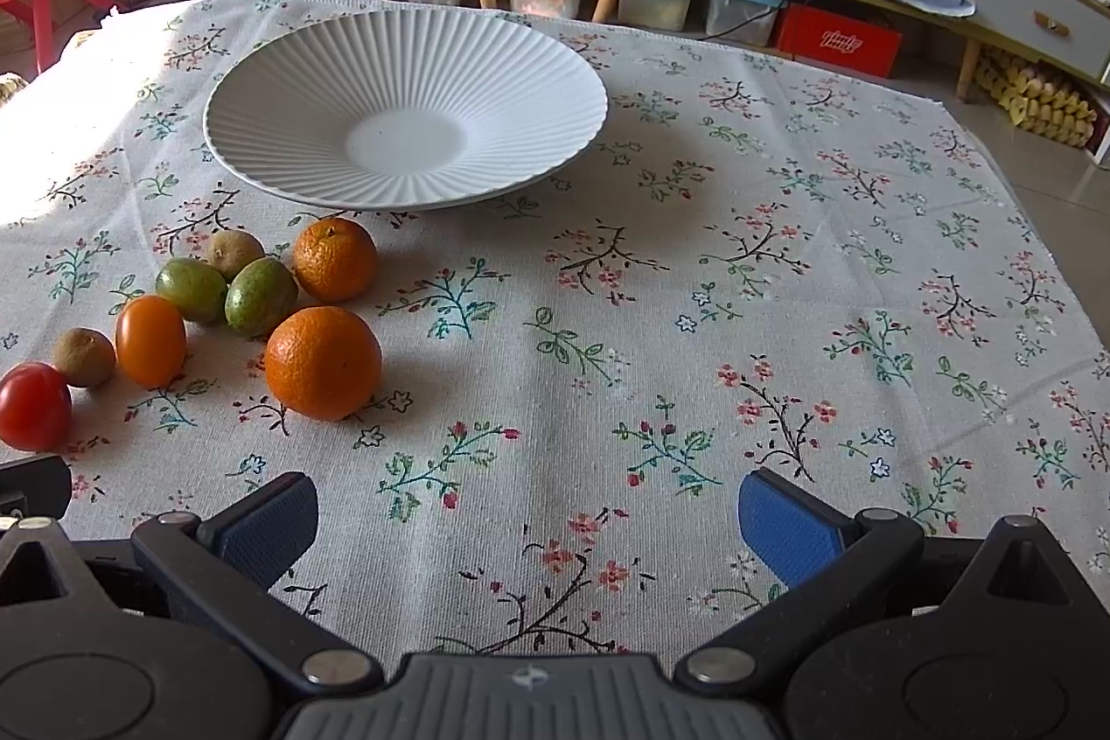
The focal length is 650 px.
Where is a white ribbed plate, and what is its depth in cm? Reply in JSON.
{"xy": [408, 108], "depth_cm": 36.7}
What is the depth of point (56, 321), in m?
0.25
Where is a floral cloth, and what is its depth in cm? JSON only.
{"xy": [783, 269], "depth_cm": 30.8}
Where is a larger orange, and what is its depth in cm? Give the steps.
Position in the image: (321, 356)
Edge pixels: (322, 306), (322, 420)
Size in the image = 420 - 306 = 114 px
Real size ≈ 4.0 cm
Depth = focal length × real size / size in the image = 650 × 4.0 / 114 = 22.8 cm
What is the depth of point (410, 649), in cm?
17.8
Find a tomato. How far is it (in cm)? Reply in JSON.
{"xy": [30, 411], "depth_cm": 19.4}
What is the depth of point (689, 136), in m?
0.39
